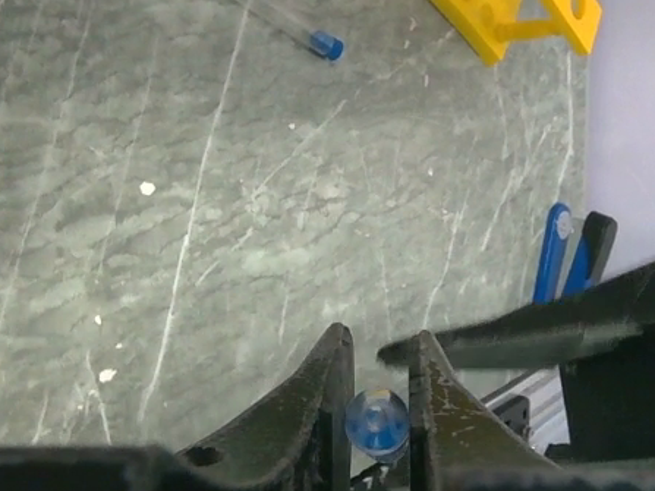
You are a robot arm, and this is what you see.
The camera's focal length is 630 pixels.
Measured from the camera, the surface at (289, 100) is 382 mm away.
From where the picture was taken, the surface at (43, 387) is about 310 mm away.
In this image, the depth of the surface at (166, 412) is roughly 353 mm.
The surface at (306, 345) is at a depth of 413 mm.
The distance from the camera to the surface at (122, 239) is 327 mm.
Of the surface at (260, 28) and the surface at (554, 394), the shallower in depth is the surface at (260, 28).
